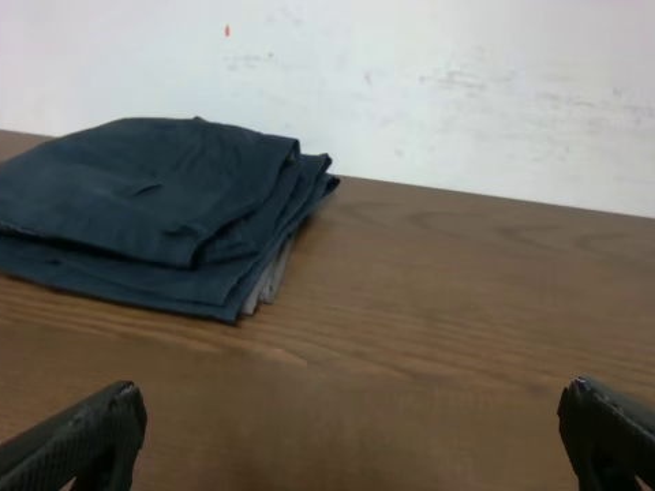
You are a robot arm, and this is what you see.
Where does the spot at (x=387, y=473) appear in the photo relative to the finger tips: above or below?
Below
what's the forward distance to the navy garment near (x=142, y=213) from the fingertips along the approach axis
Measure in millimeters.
260 millimeters
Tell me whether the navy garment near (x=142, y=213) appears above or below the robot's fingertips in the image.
Above
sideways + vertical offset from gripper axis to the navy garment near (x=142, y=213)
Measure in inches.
Left: 6.7 inches, down: 2.4 inches
